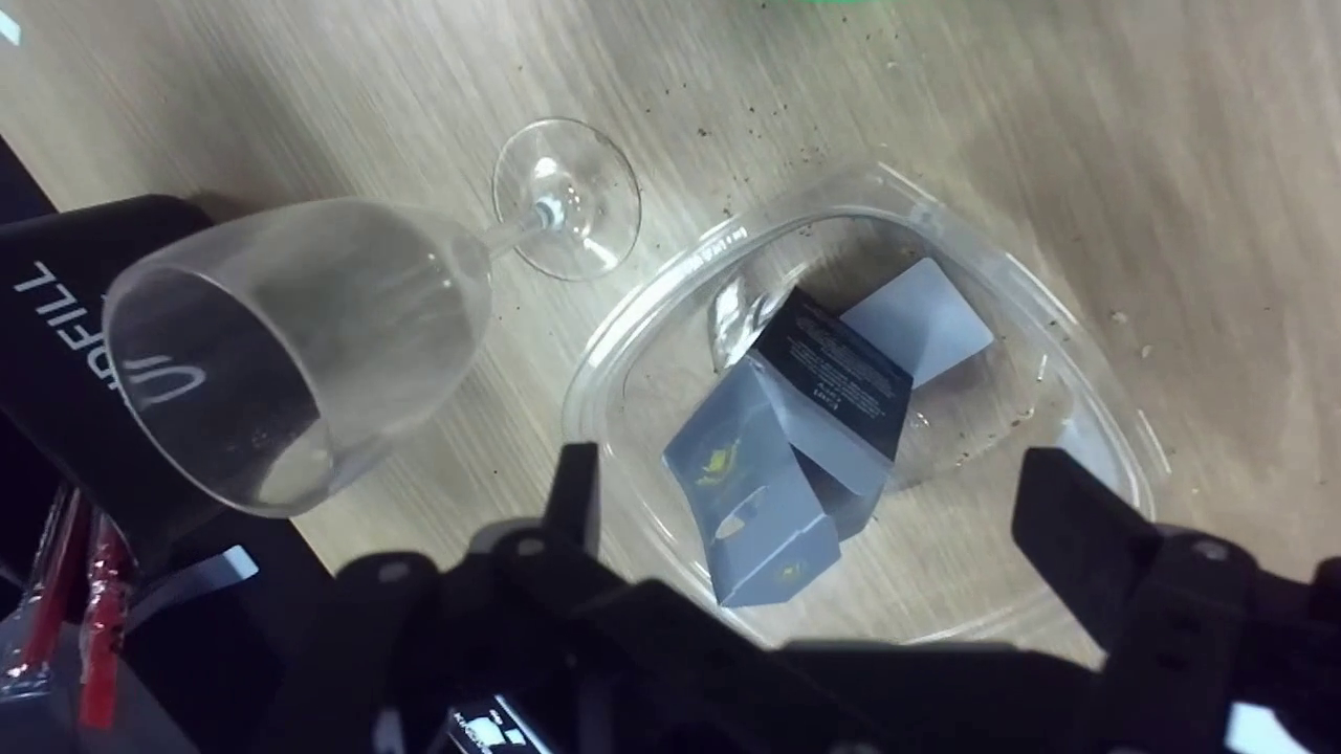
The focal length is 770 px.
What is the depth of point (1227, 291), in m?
0.297
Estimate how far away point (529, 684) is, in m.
0.116
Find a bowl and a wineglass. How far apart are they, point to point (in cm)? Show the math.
Bowl: at (933, 579), depth ~ 40.1 cm
Wineglass: at (295, 323), depth ~ 19.3 cm
Difference across the image ~ 26.0 cm
Depth difference = 40.1 - 19.3 = 20.8 cm
Straight-line distance = sqrt(difference across the image**2 + depth difference**2) = sqrt(26.0**2 + 20.8**2) = 33.3 cm
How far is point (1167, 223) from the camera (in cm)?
29.4
